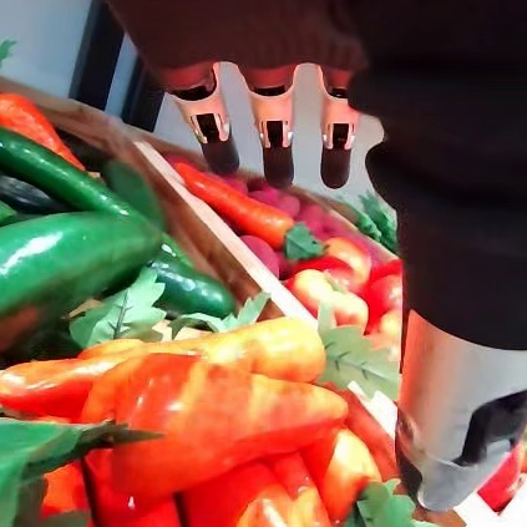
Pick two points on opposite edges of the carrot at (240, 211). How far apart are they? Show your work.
True size ≈ 13.2 cm
Edge pixels: (185, 184), (286, 234)
Size in the image = √((286 − 185)² + (234 − 184)²) = 113 px
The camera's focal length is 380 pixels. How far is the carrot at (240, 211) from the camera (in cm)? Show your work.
Distance from the camera = focal length × true size / size in the image = 380 × 13.2 / 113 = 44.4 cm
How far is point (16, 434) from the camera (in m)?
0.097
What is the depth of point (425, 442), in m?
0.094
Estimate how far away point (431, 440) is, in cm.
9.2
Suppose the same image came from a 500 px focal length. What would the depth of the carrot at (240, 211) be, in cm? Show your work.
Distance from the camera = focal length × true size / size in the image = 500 × 13.2 / 113 = 58.4 cm
